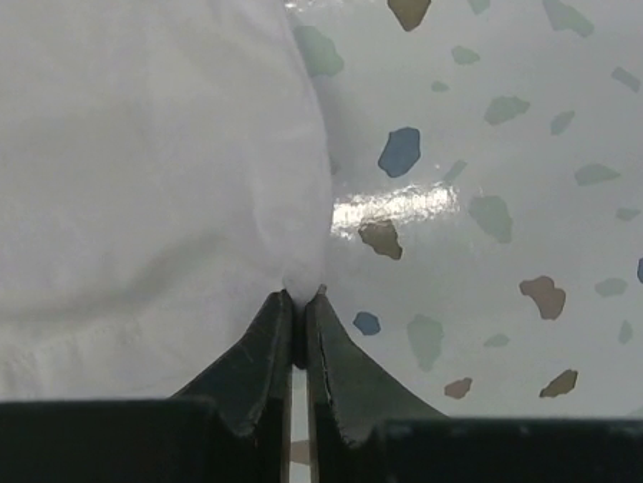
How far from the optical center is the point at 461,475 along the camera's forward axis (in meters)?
0.03

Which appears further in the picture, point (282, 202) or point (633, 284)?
point (633, 284)

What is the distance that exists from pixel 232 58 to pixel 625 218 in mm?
137

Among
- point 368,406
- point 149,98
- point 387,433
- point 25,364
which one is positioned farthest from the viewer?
point 25,364

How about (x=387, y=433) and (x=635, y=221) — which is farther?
(x=635, y=221)

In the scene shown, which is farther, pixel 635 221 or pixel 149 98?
pixel 635 221

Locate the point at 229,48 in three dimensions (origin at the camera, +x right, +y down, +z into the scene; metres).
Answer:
(-0.026, -0.054, 0.156)

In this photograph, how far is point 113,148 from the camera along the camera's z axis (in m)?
0.16

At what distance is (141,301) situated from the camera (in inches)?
6.99

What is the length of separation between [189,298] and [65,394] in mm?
54

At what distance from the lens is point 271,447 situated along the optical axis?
8.0cm

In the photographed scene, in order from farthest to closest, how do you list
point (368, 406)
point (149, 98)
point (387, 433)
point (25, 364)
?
point (25, 364), point (149, 98), point (368, 406), point (387, 433)

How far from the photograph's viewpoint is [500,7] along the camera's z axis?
0.539ft

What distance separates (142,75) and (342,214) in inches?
2.80

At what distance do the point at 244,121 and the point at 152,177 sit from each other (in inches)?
1.25

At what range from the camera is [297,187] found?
0.17m

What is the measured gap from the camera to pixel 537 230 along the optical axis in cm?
18.6

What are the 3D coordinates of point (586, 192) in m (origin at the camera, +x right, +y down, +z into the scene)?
(0.086, -0.016, 0.185)

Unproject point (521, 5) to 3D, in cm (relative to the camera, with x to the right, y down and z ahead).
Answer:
(5.8, -6.9, 16.5)

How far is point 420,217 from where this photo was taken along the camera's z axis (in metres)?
0.18

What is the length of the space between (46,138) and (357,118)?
0.09 m

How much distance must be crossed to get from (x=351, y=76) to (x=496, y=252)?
74 mm

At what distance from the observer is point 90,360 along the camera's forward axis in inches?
7.11
